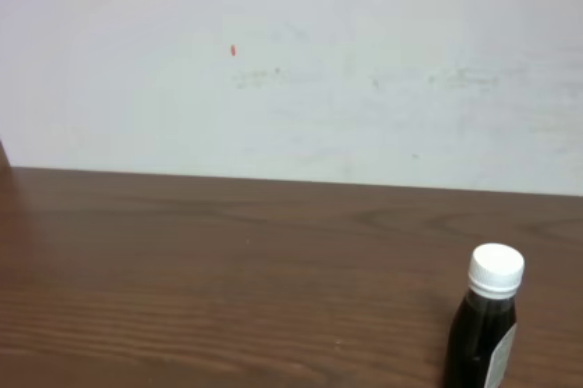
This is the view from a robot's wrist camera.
Measured from the camera's view, what's the offset of the bottle at (x=484, y=324) from the white cap at (x=497, y=262) in left/right, up/down and forward/back? (Unit: inches) -> 0.1 left, 1.5 down, 0.5 forward
Would the white cap at (x=497, y=262) be too wide to fit between fingers spread 0.5 inches apart? -> yes
